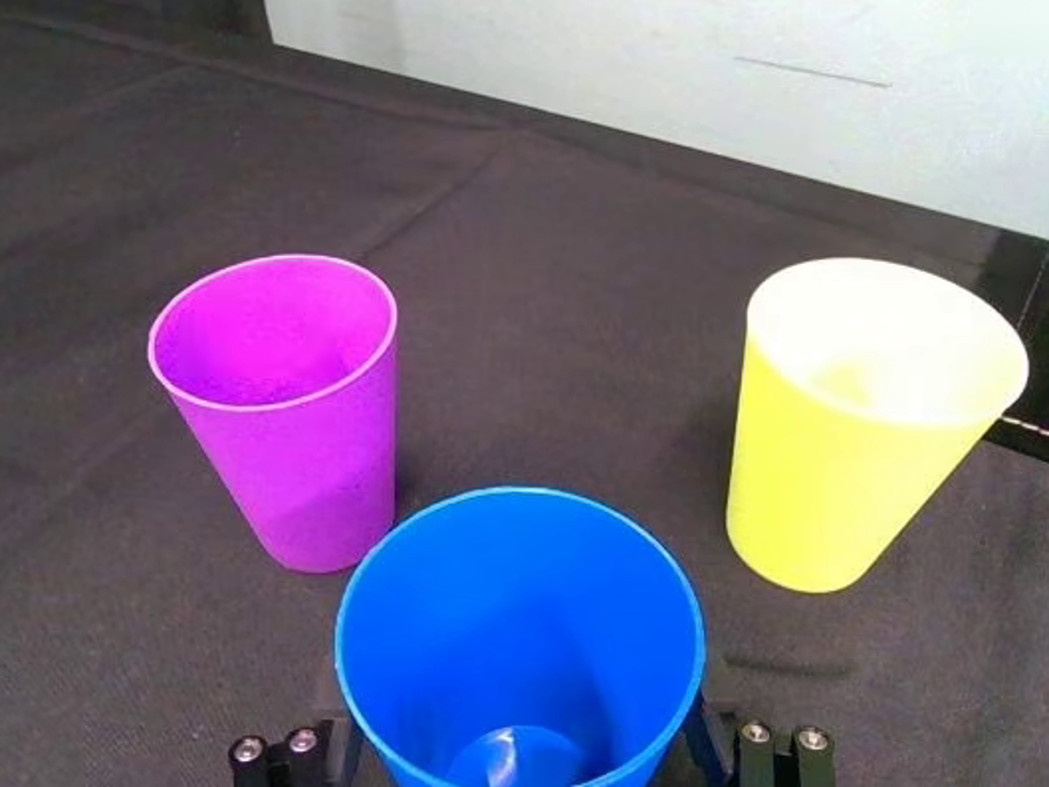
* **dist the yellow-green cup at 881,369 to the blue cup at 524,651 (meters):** 0.131
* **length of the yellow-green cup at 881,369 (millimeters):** 89
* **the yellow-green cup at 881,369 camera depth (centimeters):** 22.1
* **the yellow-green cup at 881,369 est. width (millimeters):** 60
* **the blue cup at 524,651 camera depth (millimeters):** 180
